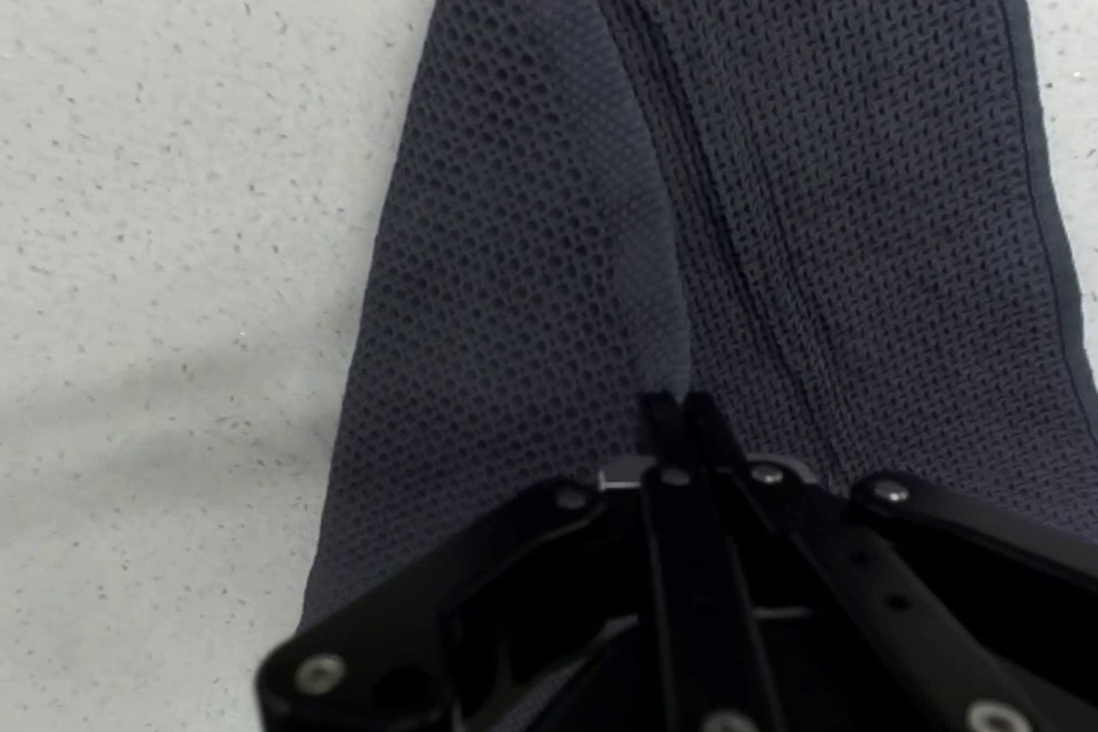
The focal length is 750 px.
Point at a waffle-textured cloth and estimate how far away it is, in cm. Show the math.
Pixel: (721, 204)
Endpoints: (364, 312), (1068, 250)
Size in pixels = sqrt((1068 - 364)^2 + (312 - 250)^2) = 707 px
True size ≈ 22.6 cm
Distance from the camera = focal length * true size / size in pixels = 750 * 22.6 / 707 = 24.0 cm
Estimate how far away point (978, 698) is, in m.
0.073
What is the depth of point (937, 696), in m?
0.073
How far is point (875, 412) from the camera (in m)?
0.265
